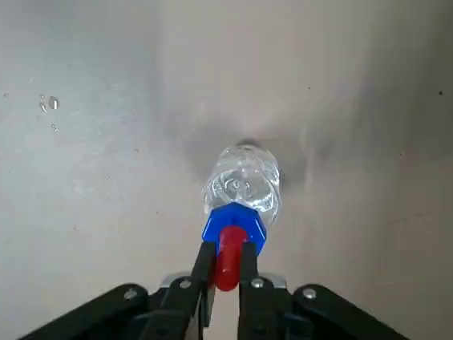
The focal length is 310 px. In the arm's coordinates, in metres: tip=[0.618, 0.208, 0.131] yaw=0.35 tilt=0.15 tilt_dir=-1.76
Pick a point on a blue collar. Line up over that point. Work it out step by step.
Blue collar: pixel (235, 219)
Where the gripper would land: (230, 257)
Offset right in the image: about 0.001 m
Offset up in the image: about 0.010 m
Image right, in the arm's axes = (cos(yaw), sin(yaw)) = (cos(0.35), sin(0.35)) = (0.939, 0.343)
Image up, in the arm's axes = (-sin(yaw), cos(yaw)) = (-0.343, 0.939)
Move = offset right * image right + offset up * image up = 0.001 * (0.939, 0.343) + 0.010 * (-0.343, 0.939) = (-0.002, 0.010) m
Goal = tip + move = (0.618, 0.208) + (-0.002, 0.010) = (0.616, 0.218) m
Length of the move = sqrt((-0.002)^2 + 0.010^2) = 0.010 m
Lined up before moving (within 0.02 m)? 0.010 < 0.02, so yes
